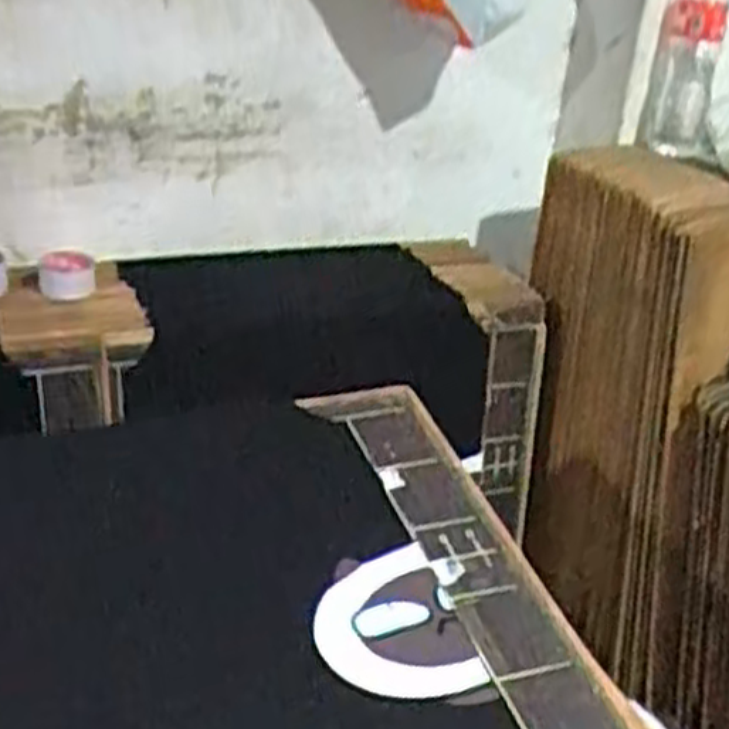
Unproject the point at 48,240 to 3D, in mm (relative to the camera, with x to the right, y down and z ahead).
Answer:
(-550, -216, 1891)

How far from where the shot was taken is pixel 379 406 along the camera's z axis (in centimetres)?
124.5

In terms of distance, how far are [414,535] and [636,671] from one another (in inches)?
34.64

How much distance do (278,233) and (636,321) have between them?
0.69 metres

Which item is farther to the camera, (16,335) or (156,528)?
(16,335)

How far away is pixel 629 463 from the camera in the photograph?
1747 mm

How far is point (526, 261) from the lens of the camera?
2.00 m

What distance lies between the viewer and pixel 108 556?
105.4 cm

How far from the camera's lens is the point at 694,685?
68.56 inches

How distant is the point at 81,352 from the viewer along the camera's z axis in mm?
1502

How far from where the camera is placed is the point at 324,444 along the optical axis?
1.18 m

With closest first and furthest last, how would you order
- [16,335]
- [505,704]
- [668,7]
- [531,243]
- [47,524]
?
1. [505,704]
2. [47,524]
3. [16,335]
4. [668,7]
5. [531,243]

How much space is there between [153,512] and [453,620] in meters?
0.32

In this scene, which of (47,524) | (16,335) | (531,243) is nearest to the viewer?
(47,524)

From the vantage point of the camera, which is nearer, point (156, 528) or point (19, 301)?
point (156, 528)

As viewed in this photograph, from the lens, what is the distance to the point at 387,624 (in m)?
0.96

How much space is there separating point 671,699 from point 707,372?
0.55 m

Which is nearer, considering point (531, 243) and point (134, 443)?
point (134, 443)

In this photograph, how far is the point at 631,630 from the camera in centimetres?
179.9

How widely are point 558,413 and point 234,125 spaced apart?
2.360 feet

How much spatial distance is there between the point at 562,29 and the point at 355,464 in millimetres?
1054

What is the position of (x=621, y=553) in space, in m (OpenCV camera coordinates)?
(0.432, 0.318, 1.802)

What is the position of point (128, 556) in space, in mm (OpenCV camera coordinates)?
(-233, 190, 1056)
